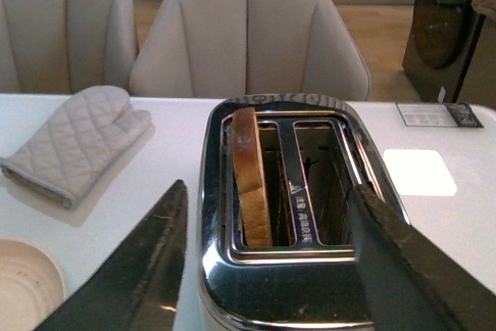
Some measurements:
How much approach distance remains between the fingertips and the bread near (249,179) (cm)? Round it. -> 15
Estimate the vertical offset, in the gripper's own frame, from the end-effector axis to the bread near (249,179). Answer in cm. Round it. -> 12 down
